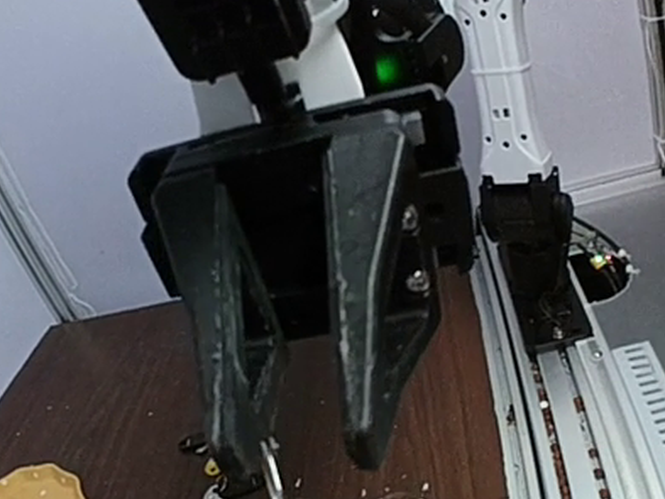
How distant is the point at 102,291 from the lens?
0.944 metres

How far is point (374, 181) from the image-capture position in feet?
0.429

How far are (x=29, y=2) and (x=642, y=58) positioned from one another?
2.804 feet

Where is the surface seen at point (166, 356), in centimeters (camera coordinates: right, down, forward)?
(-21.8, 14.2, 72.4)

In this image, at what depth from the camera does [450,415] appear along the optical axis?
1.633 ft

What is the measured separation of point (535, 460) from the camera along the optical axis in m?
0.428

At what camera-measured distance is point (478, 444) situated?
462 mm

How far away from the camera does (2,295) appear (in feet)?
2.689

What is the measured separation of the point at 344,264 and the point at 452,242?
6.2 centimetres

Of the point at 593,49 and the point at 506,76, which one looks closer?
the point at 506,76

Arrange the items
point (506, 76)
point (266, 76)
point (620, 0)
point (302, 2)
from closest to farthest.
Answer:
point (302, 2)
point (266, 76)
point (506, 76)
point (620, 0)

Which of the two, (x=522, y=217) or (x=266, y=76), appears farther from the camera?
(x=522, y=217)

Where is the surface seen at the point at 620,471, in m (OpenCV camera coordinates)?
(0.226, 0.172, 0.384)

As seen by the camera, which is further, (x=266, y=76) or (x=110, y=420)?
(x=110, y=420)

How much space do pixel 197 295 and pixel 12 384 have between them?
82.7 cm

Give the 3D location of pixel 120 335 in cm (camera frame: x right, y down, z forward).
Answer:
(-31.5, 13.1, 80.4)

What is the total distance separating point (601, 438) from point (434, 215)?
0.355 m

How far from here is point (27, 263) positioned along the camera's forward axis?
0.891m

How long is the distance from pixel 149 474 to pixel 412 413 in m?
0.275

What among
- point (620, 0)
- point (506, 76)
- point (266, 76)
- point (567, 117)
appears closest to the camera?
point (266, 76)

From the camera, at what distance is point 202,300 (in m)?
0.122

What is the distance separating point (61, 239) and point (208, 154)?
0.853m

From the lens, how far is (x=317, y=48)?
15.4cm
